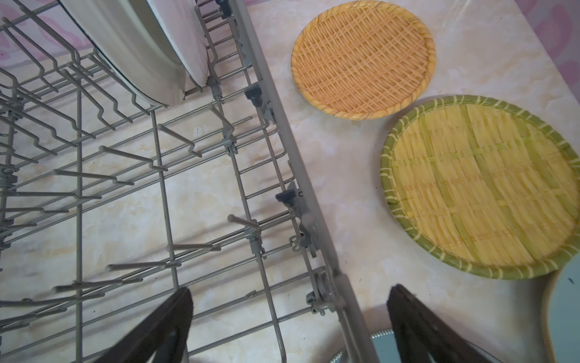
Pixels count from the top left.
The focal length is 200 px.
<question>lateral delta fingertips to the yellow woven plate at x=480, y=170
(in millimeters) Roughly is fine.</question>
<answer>right by 204</answer>
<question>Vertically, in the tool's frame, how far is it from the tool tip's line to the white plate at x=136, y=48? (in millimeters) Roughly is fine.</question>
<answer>up by 104</answer>
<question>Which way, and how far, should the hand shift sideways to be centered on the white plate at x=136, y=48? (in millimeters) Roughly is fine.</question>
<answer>left by 115</answer>
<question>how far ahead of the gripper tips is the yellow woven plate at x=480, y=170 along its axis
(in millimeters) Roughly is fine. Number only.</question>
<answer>132</answer>
